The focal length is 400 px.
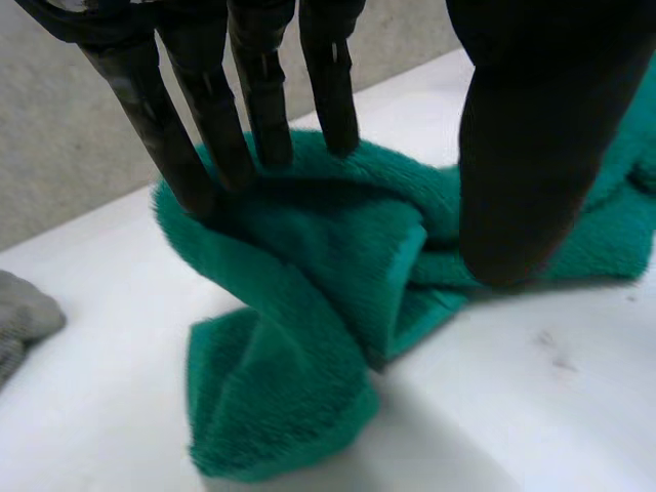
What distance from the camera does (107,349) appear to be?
29.9 centimetres

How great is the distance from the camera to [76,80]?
0.60m

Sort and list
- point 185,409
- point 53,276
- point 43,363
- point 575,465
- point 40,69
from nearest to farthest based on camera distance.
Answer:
point 575,465
point 185,409
point 43,363
point 53,276
point 40,69

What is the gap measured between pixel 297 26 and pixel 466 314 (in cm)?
68.4

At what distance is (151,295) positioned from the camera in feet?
1.14

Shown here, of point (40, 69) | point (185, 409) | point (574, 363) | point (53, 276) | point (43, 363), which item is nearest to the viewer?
point (574, 363)

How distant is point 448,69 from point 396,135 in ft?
1.17

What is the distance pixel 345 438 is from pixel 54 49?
0.68 m

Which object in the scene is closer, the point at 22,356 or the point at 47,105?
the point at 22,356

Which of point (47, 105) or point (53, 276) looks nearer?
point (53, 276)

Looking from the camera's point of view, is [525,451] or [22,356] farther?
[22,356]

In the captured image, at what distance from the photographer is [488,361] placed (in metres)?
0.20

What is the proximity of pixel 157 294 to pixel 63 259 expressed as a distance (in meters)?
0.24

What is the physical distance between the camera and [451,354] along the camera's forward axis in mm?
214

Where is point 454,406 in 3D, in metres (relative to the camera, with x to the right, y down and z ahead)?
(0.059, 0.074, 0.189)

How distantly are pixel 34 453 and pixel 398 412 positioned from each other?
0.689 feet

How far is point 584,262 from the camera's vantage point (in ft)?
0.73

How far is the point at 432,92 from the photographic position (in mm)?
647

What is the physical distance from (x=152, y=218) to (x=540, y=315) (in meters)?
0.47

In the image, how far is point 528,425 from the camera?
17.3 centimetres

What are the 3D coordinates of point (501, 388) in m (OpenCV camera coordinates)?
(0.082, 0.066, 0.190)

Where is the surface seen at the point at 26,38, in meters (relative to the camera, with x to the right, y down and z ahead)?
(-0.426, -0.297, 0.562)

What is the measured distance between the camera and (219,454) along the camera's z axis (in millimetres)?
183
